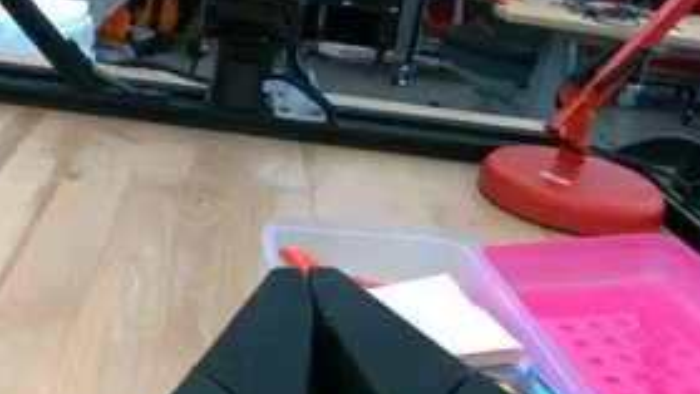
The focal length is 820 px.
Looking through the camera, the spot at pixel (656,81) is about 434.1 cm away.
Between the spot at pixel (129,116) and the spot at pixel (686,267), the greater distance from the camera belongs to the spot at pixel (129,116).
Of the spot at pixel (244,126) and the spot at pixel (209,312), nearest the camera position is the spot at pixel (209,312).
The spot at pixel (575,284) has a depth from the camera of 54.3 cm.
